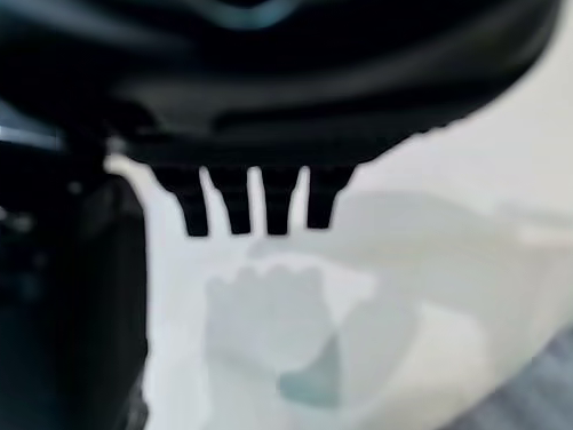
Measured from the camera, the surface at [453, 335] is 228 mm away.
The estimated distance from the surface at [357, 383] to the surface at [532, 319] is 126 mm.
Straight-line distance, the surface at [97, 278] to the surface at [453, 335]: 228 mm.
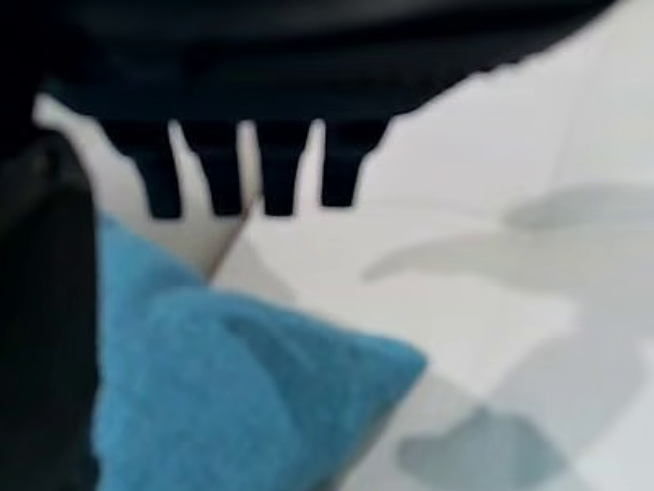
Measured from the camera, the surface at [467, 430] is 241 mm away.
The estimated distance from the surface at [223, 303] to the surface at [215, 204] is 156 mm.
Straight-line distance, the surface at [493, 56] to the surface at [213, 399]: 220 mm.
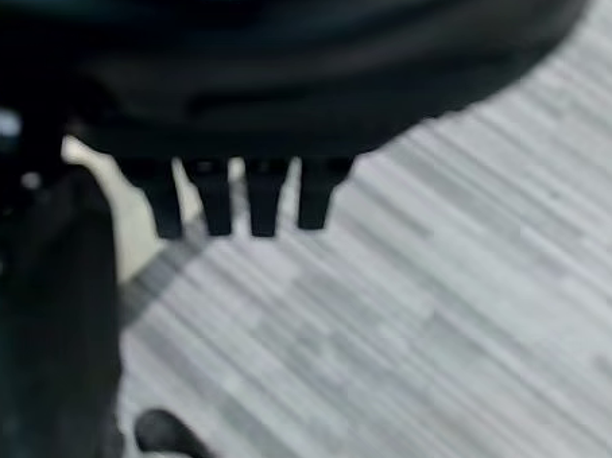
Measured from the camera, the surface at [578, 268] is 712 mm away.
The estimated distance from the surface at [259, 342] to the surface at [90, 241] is 559 mm.
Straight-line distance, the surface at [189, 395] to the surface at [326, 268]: 285 mm.
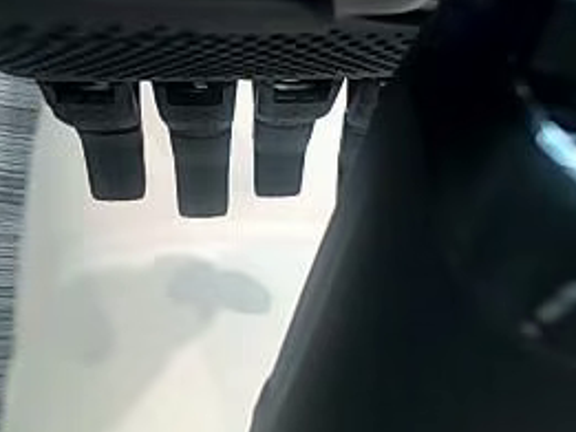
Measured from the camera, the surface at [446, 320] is 62 mm away.
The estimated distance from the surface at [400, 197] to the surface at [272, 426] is 35 mm.
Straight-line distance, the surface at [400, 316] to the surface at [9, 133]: 612 mm.
